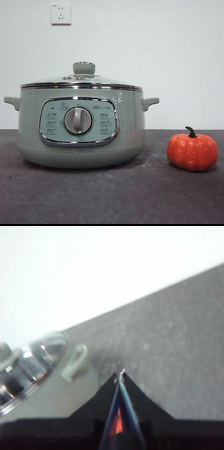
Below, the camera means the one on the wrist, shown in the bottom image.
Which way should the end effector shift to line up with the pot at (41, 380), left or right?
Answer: Going by the photo, left.
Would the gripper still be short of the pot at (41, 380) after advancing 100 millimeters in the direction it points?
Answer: yes
